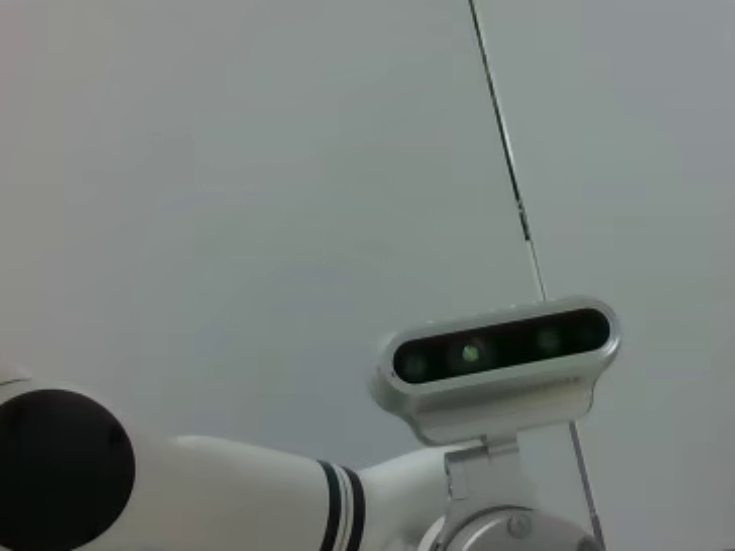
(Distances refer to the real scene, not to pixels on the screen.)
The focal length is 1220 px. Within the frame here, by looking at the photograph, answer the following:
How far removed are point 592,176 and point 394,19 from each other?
164mm

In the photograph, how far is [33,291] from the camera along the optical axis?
78.1cm

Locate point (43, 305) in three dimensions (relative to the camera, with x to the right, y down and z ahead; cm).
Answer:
(-20.0, 1.9, 78.0)

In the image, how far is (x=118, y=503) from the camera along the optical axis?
0.44m

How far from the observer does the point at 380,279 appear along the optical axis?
0.78 m

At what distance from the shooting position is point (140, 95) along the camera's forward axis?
0.80 meters

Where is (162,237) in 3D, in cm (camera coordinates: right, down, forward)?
(-12.8, -2.4, 78.4)

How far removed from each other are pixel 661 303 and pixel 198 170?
0.30 metres

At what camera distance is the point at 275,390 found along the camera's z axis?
0.77 metres

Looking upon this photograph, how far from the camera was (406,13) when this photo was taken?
0.80 metres

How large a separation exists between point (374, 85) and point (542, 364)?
379mm

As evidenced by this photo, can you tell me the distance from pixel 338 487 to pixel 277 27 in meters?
0.39

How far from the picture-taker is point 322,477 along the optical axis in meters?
0.50

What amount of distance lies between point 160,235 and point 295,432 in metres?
0.15

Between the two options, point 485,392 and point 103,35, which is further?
point 103,35

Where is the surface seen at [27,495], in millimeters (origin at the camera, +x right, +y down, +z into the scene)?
(-117, 76, 436)

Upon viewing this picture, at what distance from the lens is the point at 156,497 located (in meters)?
0.46

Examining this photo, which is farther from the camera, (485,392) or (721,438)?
(721,438)

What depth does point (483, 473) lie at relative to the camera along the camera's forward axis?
19.34 inches

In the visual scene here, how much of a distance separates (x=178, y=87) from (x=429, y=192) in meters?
0.17
